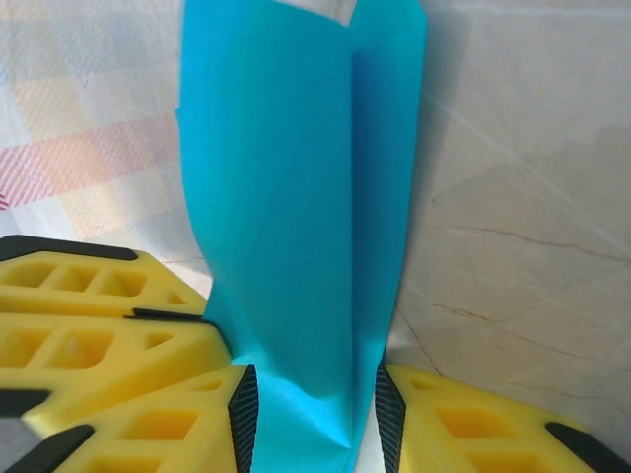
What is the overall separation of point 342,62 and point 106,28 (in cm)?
10.6

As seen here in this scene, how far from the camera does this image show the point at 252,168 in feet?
0.223

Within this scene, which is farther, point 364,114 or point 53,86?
point 53,86

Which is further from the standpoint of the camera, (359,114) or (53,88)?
(53,88)

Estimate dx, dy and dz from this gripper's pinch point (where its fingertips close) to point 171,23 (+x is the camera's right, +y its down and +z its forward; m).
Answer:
(-0.037, -0.090, 0.006)

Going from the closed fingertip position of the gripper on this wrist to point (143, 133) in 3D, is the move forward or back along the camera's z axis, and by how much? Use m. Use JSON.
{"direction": "forward", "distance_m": 0.043}

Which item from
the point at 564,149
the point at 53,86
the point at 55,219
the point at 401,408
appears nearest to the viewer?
the point at 564,149

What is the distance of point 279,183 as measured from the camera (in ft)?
0.226

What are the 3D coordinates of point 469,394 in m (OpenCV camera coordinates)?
(0.030, 0.029, 0.072)

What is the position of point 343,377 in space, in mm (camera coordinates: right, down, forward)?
(7, 32, 89)

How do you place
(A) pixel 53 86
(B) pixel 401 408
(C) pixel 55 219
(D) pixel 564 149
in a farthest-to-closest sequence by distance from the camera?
(C) pixel 55 219, (A) pixel 53 86, (B) pixel 401 408, (D) pixel 564 149

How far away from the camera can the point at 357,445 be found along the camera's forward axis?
10.2cm

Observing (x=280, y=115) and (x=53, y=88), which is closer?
(x=280, y=115)

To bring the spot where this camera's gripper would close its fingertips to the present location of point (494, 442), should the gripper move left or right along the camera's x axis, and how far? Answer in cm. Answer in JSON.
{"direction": "right", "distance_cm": 2.6}

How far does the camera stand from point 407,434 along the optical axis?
0.215 feet

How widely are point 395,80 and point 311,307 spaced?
46 millimetres

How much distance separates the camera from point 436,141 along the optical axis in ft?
0.200

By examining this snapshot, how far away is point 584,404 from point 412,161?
4.7 centimetres

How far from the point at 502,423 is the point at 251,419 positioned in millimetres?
53

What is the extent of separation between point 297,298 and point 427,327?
0.088ft

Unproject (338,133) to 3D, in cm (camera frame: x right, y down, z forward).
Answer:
(0.4, -1.7, 6.3)

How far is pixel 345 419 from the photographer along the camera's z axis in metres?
0.096

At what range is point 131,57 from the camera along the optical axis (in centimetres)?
12.1

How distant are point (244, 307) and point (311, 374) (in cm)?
2.2

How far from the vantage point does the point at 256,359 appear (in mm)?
91

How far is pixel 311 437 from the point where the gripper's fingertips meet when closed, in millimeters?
16

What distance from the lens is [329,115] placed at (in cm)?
6.1
